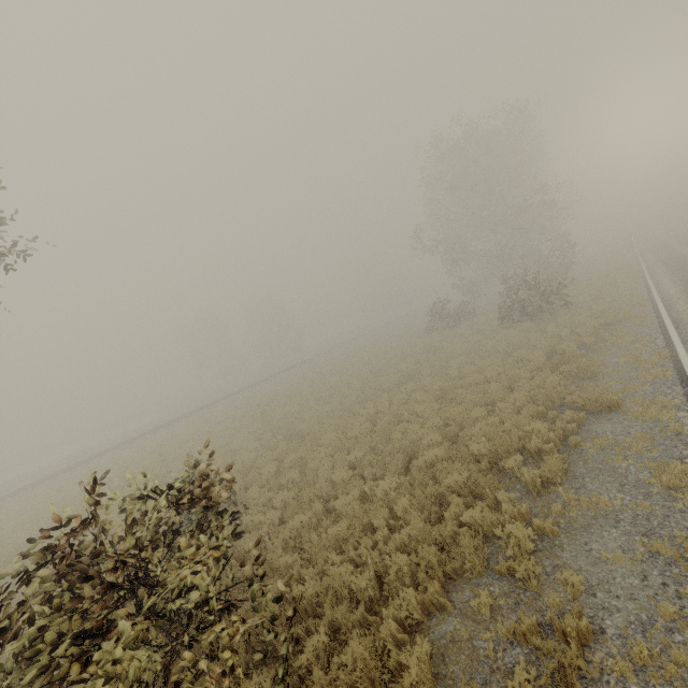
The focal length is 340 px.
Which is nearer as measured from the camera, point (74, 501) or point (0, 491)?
point (74, 501)

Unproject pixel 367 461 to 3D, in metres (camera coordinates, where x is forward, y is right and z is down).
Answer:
(10.51, 0.71, 3.60)

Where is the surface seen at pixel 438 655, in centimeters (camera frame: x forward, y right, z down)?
(459, 125, 415)

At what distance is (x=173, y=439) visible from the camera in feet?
81.7

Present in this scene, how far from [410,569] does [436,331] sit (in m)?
27.3

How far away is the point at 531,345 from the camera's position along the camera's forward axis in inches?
635

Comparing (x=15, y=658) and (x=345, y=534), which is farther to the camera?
(x=345, y=534)

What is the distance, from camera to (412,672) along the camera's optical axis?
3982 millimetres

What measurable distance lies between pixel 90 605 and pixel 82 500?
17.2m

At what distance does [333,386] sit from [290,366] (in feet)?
86.6

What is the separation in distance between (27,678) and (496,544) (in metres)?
6.26

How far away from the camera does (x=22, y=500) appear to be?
22.3 m

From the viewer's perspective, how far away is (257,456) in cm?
1558

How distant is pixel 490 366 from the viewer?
1473cm

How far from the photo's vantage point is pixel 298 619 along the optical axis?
6.05 meters

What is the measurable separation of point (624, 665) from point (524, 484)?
3.55m

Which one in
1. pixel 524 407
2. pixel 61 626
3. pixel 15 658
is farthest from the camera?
pixel 524 407

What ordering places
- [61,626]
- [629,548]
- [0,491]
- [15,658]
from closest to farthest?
[61,626] < [15,658] < [629,548] < [0,491]

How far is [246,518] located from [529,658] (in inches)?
279

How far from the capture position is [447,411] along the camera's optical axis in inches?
450

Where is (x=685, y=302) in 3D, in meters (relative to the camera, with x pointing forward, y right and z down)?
(14.55, 14.43, -1.75)

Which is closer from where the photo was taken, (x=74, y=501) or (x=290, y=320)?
(x=74, y=501)

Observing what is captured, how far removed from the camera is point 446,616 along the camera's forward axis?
508 cm
